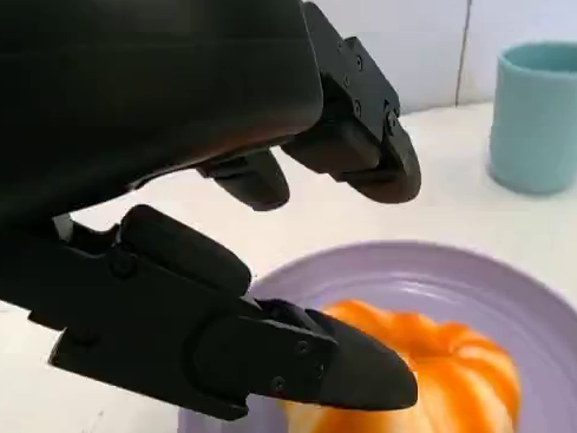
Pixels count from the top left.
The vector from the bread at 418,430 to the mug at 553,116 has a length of 242 mm.
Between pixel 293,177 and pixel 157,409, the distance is 224 mm.
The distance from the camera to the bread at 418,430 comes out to 166 mm.
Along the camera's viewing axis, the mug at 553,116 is 303 mm out.
